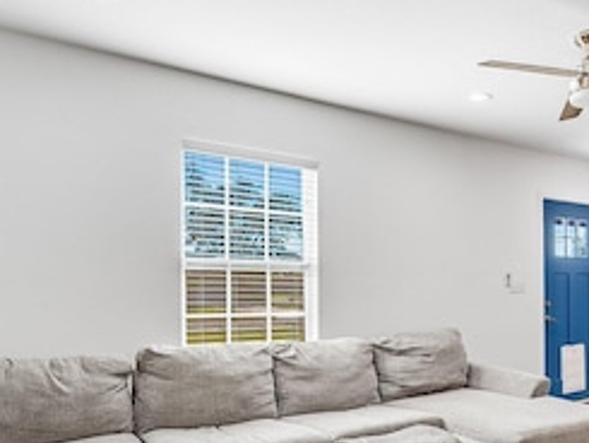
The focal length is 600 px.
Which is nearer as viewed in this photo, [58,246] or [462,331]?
[58,246]

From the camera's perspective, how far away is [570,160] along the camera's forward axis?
18.6 ft

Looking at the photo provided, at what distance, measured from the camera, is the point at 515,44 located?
10.3 ft

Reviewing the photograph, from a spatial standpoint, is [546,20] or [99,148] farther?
[99,148]

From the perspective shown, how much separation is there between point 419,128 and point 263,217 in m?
1.51

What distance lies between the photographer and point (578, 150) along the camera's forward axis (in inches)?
211

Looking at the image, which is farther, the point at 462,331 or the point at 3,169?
the point at 462,331

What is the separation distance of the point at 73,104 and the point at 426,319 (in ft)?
8.91

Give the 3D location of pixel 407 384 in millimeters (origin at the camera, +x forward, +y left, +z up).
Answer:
(3865, -767, -1084)

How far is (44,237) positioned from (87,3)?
1.20 m

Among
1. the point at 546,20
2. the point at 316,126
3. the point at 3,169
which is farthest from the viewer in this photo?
the point at 316,126

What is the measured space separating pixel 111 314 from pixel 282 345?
939 mm

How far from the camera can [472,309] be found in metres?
4.91

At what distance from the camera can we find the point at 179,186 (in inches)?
156

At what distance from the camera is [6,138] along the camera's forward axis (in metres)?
3.65

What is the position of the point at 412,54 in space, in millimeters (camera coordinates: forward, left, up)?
(3426, -696, 922)

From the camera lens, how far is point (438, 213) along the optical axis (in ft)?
15.9

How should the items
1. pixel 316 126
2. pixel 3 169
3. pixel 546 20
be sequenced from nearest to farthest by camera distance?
pixel 546 20 → pixel 3 169 → pixel 316 126

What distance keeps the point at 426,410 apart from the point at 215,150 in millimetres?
2103

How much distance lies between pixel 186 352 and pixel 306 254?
1178 millimetres

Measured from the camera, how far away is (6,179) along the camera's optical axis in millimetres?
3618

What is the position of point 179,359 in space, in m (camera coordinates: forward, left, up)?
(3.46, 0.56, -0.76)

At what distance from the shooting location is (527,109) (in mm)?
4210
